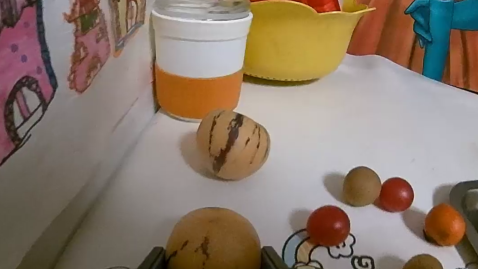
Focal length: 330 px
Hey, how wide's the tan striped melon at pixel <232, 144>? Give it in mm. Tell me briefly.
Probably around 48 millimeters.
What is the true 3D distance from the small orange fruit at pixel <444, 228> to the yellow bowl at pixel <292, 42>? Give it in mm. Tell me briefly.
Roughly 219 millimeters.
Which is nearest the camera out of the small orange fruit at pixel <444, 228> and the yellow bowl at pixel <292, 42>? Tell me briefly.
Closer: the small orange fruit
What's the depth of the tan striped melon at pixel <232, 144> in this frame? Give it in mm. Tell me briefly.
I'd say 201 millimeters.
